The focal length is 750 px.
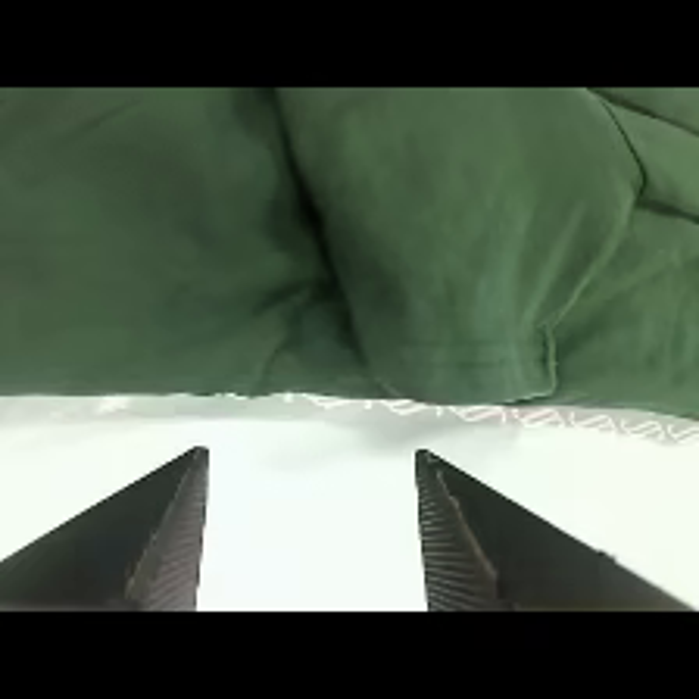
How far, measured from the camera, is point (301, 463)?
280 mm

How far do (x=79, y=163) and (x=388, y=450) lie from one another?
15.5 cm

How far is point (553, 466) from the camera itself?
0.34 m

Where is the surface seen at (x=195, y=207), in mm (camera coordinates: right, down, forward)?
(-41, -49, 237)

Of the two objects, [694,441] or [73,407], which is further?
[694,441]

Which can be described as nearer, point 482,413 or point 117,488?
point 117,488

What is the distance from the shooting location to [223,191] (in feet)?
0.79

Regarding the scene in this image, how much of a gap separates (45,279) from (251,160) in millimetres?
74

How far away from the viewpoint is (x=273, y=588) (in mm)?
283

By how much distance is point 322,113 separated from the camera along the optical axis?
239mm

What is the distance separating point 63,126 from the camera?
22.0cm

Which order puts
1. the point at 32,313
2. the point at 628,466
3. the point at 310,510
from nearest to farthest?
the point at 32,313 → the point at 310,510 → the point at 628,466

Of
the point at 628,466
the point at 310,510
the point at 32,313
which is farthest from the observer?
the point at 628,466

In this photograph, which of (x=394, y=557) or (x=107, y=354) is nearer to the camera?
(x=107, y=354)

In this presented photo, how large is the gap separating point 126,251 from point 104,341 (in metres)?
0.03

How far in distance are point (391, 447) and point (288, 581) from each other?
0.214ft

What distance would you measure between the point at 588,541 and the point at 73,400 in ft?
0.82

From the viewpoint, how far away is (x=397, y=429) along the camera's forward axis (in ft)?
0.98

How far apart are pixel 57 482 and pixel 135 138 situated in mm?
111

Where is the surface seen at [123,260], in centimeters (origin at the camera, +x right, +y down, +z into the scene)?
(-6.2, -3.1, 23.0)

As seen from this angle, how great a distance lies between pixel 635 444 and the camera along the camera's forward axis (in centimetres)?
36.2

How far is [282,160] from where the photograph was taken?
24.6 centimetres

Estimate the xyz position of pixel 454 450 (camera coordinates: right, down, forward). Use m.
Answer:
(0.053, 0.037, 0.312)
